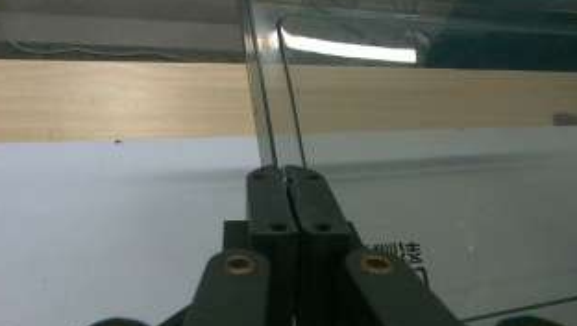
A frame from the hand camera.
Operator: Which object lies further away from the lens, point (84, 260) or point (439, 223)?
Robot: point (439, 223)
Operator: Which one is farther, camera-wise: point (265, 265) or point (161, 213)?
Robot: point (161, 213)
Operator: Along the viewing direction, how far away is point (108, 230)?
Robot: 14.7 cm
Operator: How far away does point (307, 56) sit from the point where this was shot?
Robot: 19.1 cm
